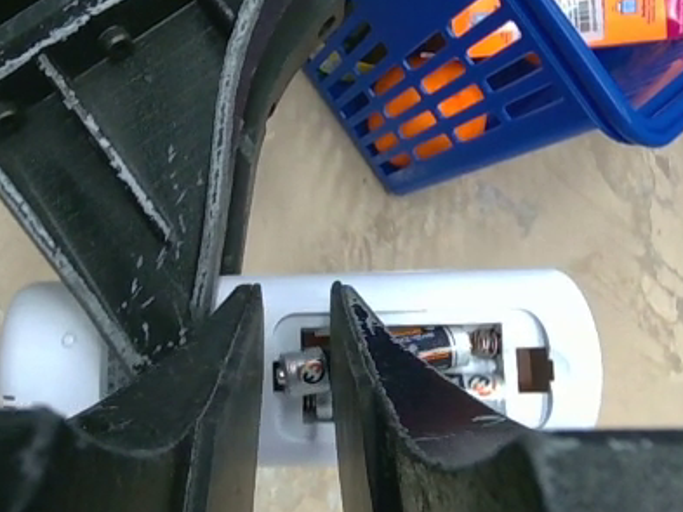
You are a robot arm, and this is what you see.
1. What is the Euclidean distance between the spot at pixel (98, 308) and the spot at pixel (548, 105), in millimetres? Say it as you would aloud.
Two hundred thirty-two millimetres
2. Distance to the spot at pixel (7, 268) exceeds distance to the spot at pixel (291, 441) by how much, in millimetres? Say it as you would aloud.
One hundred ninety-seven millimetres
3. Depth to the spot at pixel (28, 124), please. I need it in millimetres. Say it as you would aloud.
One hundred forty-nine millimetres
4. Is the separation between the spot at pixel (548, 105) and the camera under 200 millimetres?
No
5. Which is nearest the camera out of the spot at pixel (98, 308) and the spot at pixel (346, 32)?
The spot at pixel (98, 308)
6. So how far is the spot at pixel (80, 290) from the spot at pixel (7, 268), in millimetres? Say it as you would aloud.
Two hundred forty millimetres
